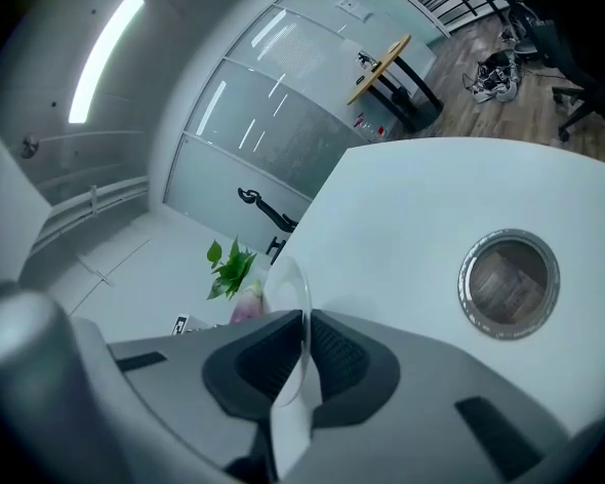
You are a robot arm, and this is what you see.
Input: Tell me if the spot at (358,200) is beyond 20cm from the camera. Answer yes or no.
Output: Yes
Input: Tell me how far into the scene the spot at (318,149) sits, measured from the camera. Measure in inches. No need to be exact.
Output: The depth is 69in.
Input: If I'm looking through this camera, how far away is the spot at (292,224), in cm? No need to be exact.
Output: 153cm.
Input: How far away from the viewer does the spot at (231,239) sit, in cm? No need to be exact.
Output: Around 230cm.
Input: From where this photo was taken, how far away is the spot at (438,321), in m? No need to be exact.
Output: Looks like 0.08m.
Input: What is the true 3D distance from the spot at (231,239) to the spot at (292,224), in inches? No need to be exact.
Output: Estimated: 50in.
